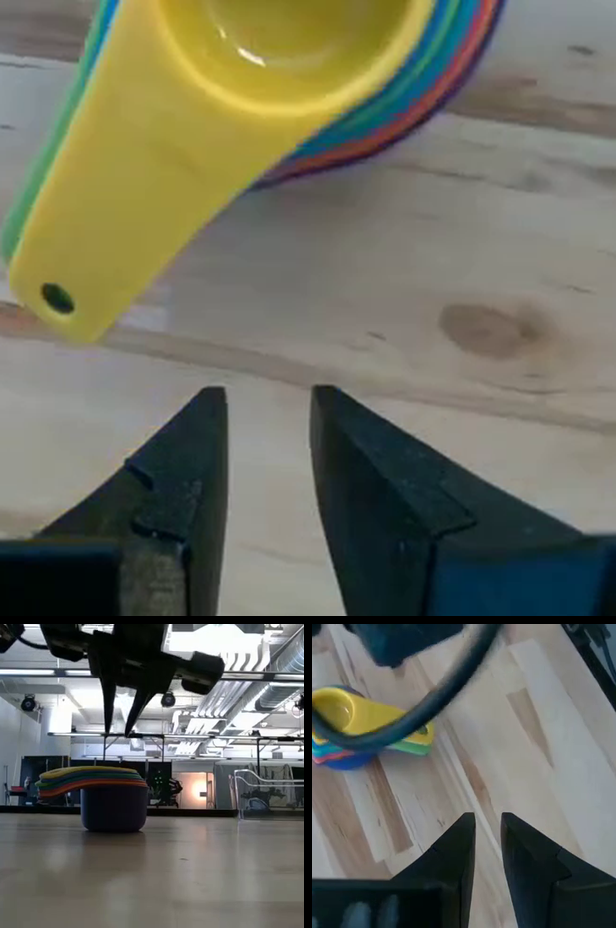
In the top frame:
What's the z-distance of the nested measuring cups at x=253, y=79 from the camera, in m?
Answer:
approximately 0.122 m
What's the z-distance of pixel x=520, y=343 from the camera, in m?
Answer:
approximately 0.214 m
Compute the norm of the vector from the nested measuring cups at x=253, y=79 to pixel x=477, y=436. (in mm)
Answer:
approximately 156 mm
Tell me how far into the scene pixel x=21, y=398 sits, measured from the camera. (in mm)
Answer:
approximately 232 mm
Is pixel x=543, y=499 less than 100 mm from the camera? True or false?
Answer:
false
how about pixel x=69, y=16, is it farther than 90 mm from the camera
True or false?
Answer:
true
